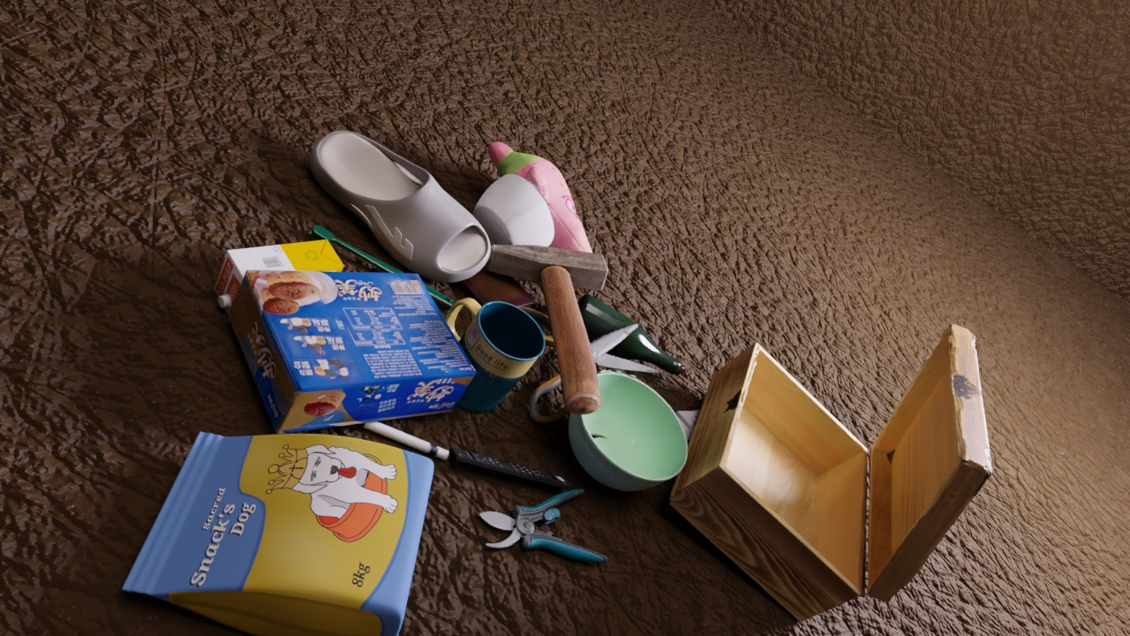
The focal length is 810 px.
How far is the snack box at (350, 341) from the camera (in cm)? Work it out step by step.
Endpoints: (241, 350), (464, 352)
Actual span ≈ 23.0 cm
Span in the image = √((464 - 241)² + (352 - 350)²) = 223 px
Distance = focal length × actual span / span in the image = 810 × 23.0 / 223 = 83.5 cm
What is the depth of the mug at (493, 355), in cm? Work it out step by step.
Endpoints: (474, 299), (474, 413)
Actual span ≈ 12.9 cm
Span in the image = 413 - 299 = 114 px
Distance = focal length × actual span / span in the image = 810 × 12.9 / 114 = 91.7 cm
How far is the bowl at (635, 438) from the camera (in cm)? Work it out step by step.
Endpoints: (623, 373), (623, 491)
Actual span ≈ 14.0 cm
Span in the image = 491 - 373 = 118 px
Distance = focal length × actual span / span in the image = 810 × 14.0 / 118 = 96.1 cm
